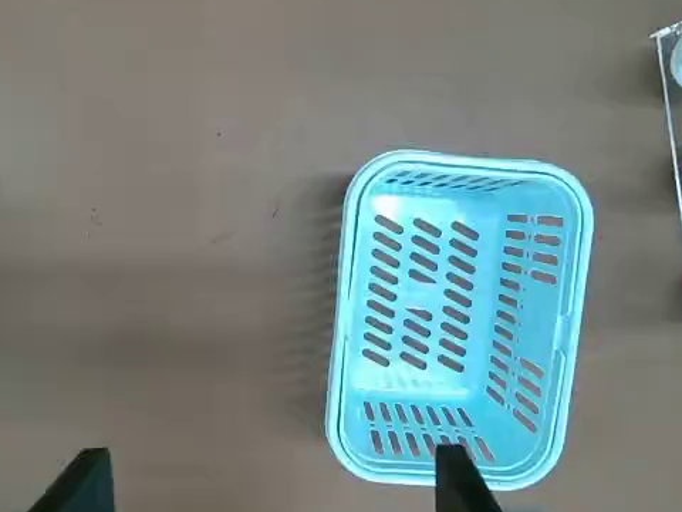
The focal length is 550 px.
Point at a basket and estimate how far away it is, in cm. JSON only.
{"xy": [466, 251], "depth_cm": 57.4}
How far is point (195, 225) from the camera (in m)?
0.585
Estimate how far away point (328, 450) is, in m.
0.607
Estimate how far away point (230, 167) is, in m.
0.580
